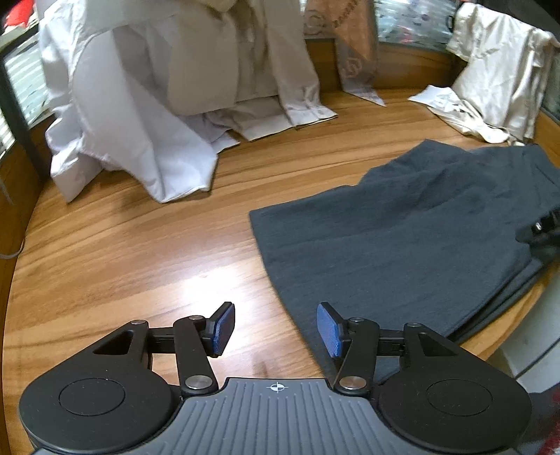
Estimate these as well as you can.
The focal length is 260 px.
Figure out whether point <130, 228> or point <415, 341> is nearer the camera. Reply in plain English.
Comparing point <415, 341> with point <130, 228>, the nearer to the camera is point <415, 341>.

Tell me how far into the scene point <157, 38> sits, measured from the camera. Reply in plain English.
In this image, the depth of point <157, 38> is roughly 286 mm.

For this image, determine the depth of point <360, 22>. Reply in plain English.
The distance between the camera and point <360, 22> comes out to 418 mm.

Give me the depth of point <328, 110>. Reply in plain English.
The distance between the camera and point <328, 110> comes out to 463 mm.

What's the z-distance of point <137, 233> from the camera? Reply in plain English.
Point <137, 233> has a depth from the camera of 308 mm.

